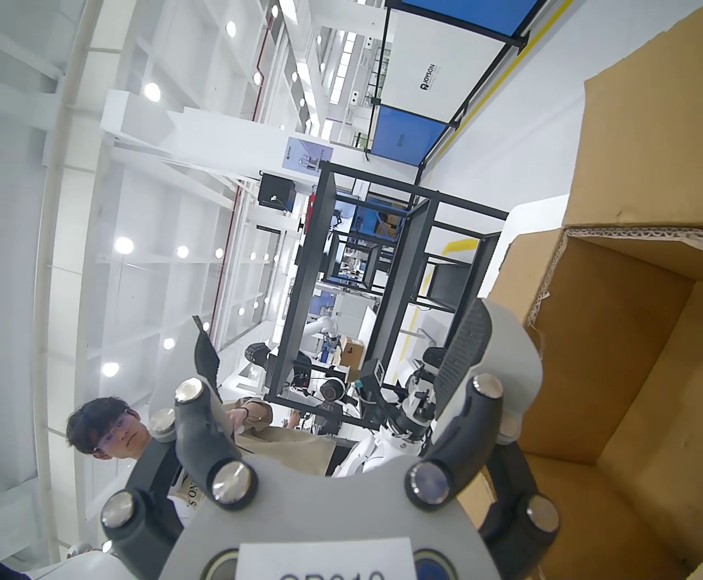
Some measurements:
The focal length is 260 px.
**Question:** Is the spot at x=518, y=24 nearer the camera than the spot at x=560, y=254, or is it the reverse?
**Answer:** The spot at x=560, y=254

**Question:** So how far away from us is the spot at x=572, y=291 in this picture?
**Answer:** 0.231 m

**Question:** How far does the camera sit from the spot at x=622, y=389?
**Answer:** 0.250 m

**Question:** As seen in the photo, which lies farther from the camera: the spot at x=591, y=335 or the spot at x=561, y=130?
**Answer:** The spot at x=561, y=130

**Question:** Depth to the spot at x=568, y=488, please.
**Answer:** 0.242 m

